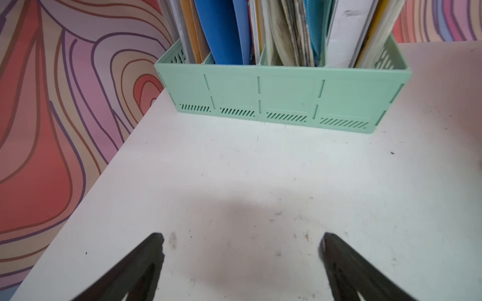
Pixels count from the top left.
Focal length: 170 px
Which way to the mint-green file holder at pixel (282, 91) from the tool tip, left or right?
right

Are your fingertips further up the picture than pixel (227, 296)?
yes

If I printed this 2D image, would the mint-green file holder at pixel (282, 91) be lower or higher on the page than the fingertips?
higher

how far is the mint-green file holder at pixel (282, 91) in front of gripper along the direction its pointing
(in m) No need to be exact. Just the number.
0.17

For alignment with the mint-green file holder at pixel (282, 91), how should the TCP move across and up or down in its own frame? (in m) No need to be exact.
right 0.05; up 0.05

